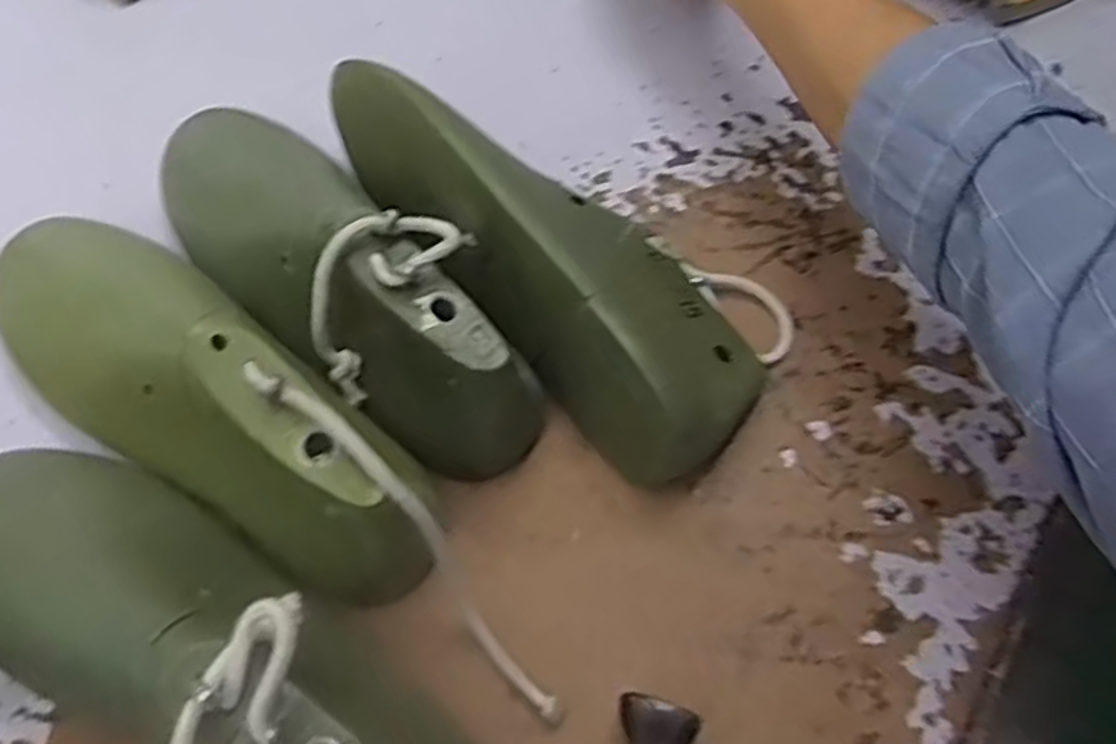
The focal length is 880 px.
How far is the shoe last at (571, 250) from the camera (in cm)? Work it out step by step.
Endpoints: (347, 61), (708, 466)
Physical size ≈ 25.0 cm
Apparent size = √((708 - 347)² + (466 - 61)²) = 543 px
Distance = focal length × physical size / apparent size = 880 × 25.0 / 543 = 40.5 cm
